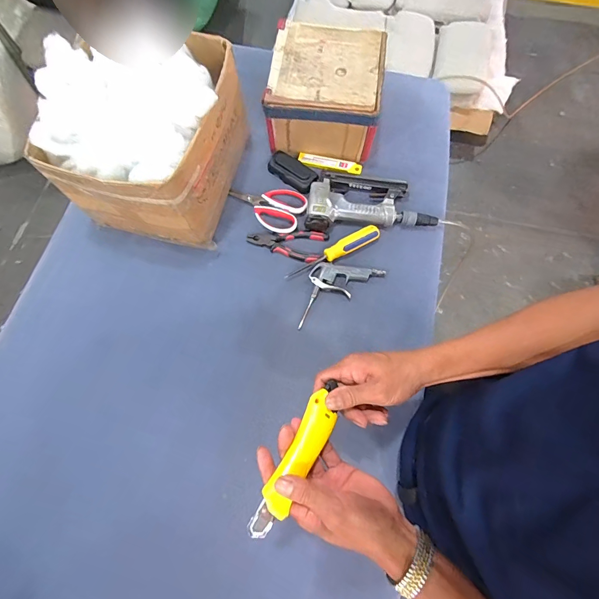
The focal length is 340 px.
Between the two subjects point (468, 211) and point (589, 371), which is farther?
point (468, 211)

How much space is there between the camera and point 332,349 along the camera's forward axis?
0.599m

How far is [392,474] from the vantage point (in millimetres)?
534

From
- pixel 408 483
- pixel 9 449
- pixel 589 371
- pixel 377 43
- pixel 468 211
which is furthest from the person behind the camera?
pixel 468 211

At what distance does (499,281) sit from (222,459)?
4.513 feet

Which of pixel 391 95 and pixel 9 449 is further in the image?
pixel 391 95

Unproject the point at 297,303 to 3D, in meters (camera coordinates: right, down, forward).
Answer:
(-0.004, 0.008, 0.624)

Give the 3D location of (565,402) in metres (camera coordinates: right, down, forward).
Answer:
(0.223, 0.087, 0.286)

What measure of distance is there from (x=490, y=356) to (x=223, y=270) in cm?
46.2

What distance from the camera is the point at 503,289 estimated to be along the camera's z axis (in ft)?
4.724

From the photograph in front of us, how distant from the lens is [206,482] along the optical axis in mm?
533

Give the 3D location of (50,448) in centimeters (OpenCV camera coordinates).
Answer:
(-40.2, 24.0, 54.9)

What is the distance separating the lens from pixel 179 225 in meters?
0.573

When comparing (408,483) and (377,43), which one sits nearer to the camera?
(408,483)

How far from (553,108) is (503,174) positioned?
1.813ft

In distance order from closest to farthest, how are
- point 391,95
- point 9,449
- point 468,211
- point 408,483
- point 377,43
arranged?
1. point 408,483
2. point 9,449
3. point 377,43
4. point 391,95
5. point 468,211

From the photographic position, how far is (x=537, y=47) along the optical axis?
1931mm

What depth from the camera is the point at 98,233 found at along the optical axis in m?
0.665

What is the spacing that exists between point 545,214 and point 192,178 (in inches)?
65.54

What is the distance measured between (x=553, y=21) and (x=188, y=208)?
8.573 feet

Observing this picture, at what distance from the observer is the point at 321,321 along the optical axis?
24.24 inches

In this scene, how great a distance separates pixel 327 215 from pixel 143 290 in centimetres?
37.4

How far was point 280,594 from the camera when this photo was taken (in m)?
0.491
